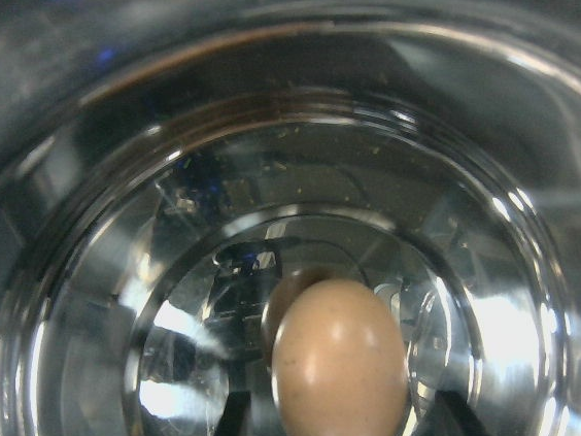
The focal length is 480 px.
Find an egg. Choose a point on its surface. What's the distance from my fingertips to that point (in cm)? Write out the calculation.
Where the fingertips would meet: at (342, 416), depth ≈ 16.0 cm
Egg: at (340, 372), depth ≈ 13.6 cm
Forward = object depth − fingertip depth = 13.6 − 16.0 = -2.4 cm
Right of the fingertips ≈ -0.2 cm
Down from the fingertips ≈ -2.1 cm
Total distance = √(forward² + right² + down²) = √((-2.4)² + (-0.2)² + (-2.1)²) = 3.2 cm
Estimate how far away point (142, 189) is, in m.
0.151
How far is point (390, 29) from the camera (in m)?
0.109
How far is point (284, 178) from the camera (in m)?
0.167
